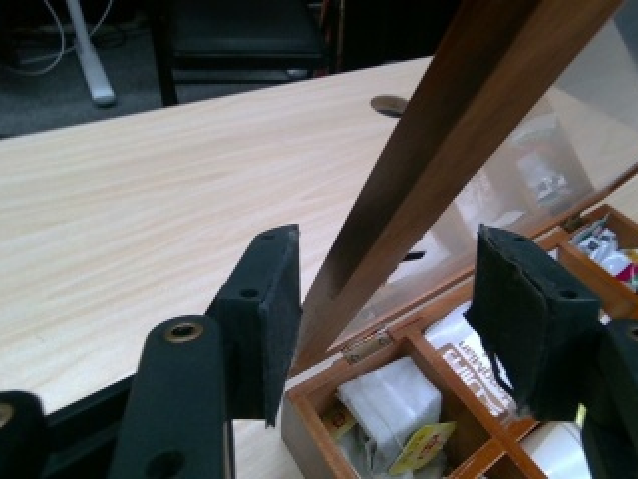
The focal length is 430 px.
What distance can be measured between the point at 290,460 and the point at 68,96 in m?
1.70

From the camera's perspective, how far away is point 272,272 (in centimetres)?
8.4

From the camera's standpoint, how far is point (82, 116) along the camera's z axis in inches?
58.11

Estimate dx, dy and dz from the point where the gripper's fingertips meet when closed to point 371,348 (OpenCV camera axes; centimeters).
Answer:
(0.6, 4.2, 8.4)

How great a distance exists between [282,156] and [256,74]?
1.31 m

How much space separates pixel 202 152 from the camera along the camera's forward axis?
37.2 cm

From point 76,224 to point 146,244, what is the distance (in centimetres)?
5.1

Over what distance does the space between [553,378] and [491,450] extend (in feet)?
0.39

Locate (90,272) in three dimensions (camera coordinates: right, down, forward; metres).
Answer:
(-0.139, 0.020, 0.276)

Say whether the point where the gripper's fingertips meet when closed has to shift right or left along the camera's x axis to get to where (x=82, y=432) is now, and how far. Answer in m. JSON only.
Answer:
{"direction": "left", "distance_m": 0.052}

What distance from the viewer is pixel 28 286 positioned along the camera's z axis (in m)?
0.27

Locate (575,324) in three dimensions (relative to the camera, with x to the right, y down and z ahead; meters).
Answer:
(0.041, 0.013, 0.065)

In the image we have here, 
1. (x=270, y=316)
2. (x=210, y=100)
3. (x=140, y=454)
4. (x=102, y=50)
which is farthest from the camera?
(x=102, y=50)

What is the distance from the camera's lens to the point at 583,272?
9.65 inches

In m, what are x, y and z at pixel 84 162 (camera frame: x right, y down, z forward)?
(-0.181, -0.060, 0.350)

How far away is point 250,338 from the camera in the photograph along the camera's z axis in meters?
0.07

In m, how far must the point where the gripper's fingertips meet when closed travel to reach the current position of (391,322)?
0.10

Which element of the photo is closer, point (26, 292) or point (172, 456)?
point (172, 456)

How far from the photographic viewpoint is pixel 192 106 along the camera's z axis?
423 mm

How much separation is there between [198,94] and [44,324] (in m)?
1.47

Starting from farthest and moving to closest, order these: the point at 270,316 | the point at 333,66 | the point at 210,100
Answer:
the point at 333,66
the point at 210,100
the point at 270,316

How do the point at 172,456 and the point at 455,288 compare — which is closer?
the point at 172,456

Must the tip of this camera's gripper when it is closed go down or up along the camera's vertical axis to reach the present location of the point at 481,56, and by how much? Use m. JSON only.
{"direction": "up", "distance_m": 0.031}

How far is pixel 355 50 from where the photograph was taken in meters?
1.68

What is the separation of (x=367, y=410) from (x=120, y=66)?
1.89 meters

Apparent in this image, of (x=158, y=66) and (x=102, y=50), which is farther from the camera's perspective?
(x=102, y=50)

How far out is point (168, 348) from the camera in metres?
0.07
